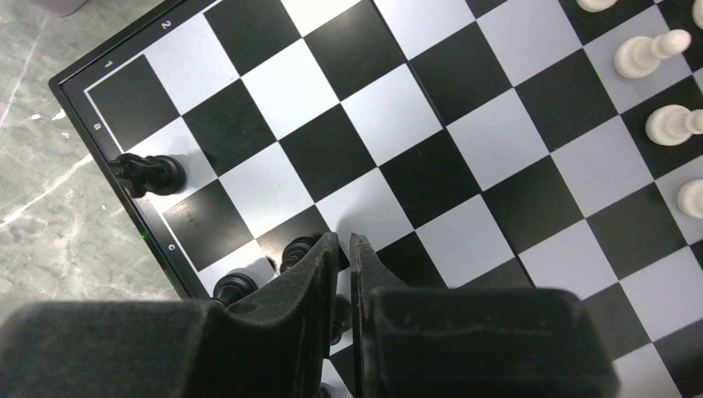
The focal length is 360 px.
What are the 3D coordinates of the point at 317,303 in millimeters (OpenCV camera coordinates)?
(-11, 28, 95)

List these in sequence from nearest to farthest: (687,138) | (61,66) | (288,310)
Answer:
1. (288,310)
2. (687,138)
3. (61,66)

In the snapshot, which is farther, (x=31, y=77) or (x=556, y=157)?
(x=31, y=77)

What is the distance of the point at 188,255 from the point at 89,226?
65 millimetres

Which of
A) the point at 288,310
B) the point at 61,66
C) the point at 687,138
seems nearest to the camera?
the point at 288,310

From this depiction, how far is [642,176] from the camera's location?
148mm

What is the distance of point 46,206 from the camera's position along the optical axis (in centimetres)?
18.3

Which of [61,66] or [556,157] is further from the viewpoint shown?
[61,66]

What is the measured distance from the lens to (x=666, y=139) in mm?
141

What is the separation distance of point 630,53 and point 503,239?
0.287 feet

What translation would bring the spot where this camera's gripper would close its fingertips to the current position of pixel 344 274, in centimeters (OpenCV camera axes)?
(0.0, 1.6, 1.1)

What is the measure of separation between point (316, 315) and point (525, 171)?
108 mm

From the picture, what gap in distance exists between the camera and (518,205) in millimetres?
152

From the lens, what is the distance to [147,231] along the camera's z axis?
163mm

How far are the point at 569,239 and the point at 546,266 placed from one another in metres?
0.015

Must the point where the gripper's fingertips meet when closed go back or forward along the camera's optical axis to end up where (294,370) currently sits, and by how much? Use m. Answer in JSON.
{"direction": "back", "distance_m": 0.087}

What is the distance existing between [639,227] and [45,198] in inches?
11.08

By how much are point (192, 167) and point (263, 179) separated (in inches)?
1.27

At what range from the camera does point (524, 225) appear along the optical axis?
0.502 feet

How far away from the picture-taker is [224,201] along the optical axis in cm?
16.0

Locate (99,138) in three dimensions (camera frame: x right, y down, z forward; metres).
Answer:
(-0.117, -0.026, 0.161)

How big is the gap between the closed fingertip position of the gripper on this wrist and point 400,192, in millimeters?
32

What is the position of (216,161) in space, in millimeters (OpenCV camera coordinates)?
(-62, -16, 158)

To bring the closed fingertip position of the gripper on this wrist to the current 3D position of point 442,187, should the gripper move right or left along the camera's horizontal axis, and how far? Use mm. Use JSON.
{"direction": "right", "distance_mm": 42}

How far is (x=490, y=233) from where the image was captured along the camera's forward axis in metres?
0.154

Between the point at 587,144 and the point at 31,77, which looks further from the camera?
the point at 31,77

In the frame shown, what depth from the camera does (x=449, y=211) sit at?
0.154m
